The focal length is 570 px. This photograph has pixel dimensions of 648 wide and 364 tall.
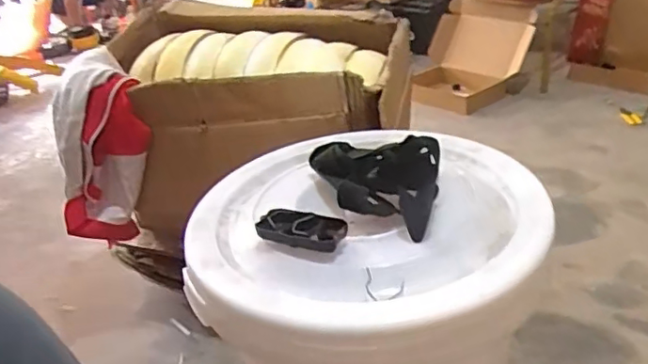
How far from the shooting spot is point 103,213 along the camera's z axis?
3.961 ft

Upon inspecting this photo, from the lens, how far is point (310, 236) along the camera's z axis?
2.229 ft

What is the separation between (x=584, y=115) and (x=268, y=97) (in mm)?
1462

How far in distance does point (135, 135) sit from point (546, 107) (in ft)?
5.303

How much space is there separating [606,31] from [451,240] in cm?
221.7

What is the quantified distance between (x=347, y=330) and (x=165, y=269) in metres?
0.908

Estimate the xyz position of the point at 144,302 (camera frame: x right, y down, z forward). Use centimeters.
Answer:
(-45.1, 30.2, 143.3)

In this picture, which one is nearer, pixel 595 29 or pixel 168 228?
pixel 168 228

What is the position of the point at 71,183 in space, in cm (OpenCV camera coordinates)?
(-53.0, 0.4, 119.5)

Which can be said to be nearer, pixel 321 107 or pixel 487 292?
pixel 487 292

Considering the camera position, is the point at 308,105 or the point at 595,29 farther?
the point at 595,29

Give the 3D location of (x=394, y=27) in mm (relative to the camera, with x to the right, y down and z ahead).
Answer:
(150, -329, 1220)

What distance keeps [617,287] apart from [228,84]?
99.8 cm

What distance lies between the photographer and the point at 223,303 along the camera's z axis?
64.7 centimetres

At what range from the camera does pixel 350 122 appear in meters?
1.029

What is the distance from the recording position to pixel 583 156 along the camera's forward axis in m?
1.823

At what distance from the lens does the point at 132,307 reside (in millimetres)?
1440

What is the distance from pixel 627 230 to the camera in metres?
1.532

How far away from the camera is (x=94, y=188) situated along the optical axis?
1233 mm

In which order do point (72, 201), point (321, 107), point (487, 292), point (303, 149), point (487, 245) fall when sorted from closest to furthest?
point (487, 292), point (487, 245), point (303, 149), point (321, 107), point (72, 201)

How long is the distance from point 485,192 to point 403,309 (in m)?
0.251

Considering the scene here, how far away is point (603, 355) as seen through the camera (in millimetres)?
1180

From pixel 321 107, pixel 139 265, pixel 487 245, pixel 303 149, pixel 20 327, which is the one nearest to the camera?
pixel 20 327
